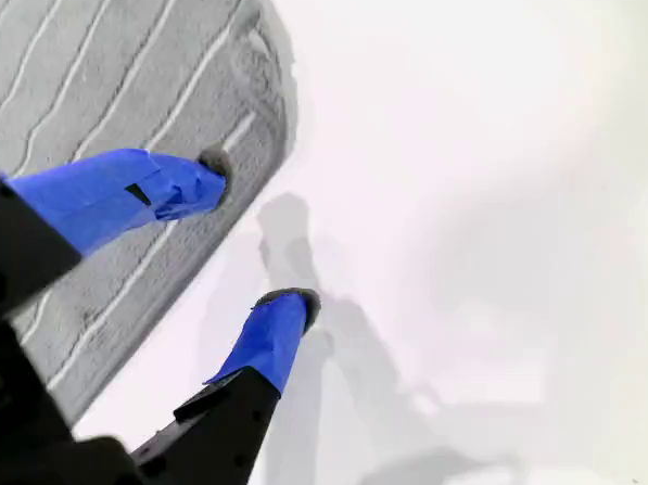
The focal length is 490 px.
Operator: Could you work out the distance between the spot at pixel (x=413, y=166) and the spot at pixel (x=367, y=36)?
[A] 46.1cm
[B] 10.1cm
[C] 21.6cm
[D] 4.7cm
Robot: D
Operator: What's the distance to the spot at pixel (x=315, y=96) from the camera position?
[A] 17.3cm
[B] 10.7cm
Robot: A
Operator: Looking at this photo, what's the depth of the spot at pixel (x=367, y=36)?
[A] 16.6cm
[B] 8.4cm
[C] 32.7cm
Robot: A
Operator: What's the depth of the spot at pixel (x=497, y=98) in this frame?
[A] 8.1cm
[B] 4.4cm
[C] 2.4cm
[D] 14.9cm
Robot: D
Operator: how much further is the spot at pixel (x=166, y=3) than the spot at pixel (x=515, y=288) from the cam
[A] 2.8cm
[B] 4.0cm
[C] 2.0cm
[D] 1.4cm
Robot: B
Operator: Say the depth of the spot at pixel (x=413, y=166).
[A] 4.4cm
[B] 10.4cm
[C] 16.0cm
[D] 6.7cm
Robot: C
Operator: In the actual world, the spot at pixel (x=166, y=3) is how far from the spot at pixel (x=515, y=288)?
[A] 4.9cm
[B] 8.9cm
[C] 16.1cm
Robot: C
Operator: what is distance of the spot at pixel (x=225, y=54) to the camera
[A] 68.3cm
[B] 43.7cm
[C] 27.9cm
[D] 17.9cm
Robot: D
